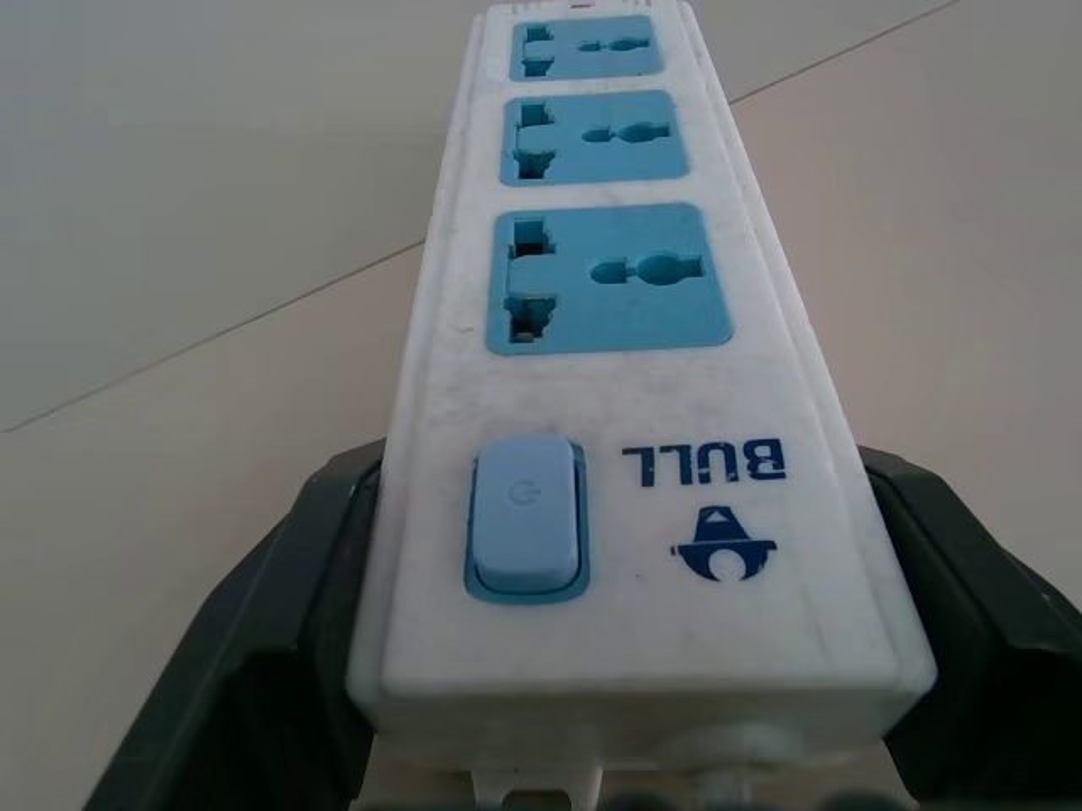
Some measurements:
### For a two-finger grasp, how wide is the pale blue switch button? Tell me briefly.
In reality, the pale blue switch button is 1.0 centimeters wide.

### How long is the pale blue switch button, measured along its longest visible side? Tell me briefly.
The real-world length of the pale blue switch button comes to approximately 1.7 centimeters.

### Where along the depth axis is the power strip, counting from the camera? Tell me briefly.
The z-distance from the camera to the power strip is 6.5 centimeters.

